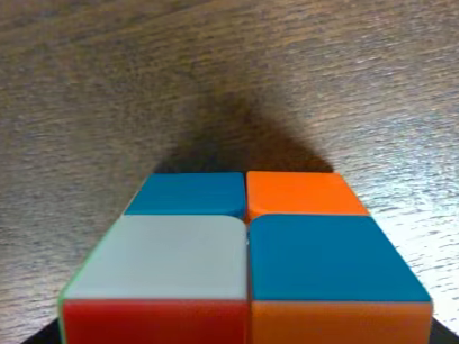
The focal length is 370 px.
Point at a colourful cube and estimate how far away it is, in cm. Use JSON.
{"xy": [284, 192], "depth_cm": 8.3}
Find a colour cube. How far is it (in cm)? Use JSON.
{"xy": [161, 288], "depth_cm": 5.1}
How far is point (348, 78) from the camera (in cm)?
9.1
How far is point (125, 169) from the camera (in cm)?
9.4
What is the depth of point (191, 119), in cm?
9.2
